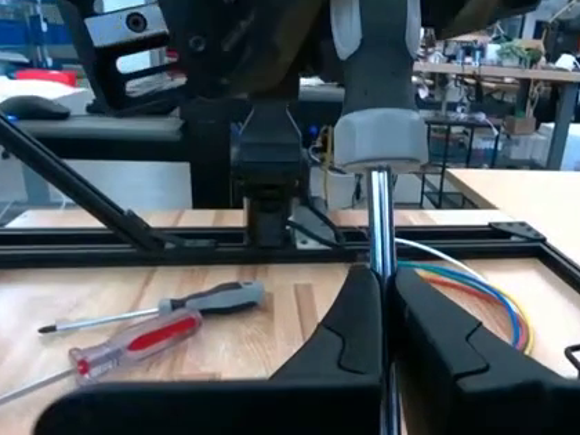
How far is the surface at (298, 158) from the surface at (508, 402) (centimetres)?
around 48.0 centimetres
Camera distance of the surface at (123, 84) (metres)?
around 0.164 metres
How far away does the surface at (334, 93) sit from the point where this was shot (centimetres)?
around 82.5 centimetres
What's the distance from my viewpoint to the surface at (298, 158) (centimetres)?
around 51.6 centimetres
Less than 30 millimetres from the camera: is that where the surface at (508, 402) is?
nope
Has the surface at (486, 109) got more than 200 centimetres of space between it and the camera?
yep
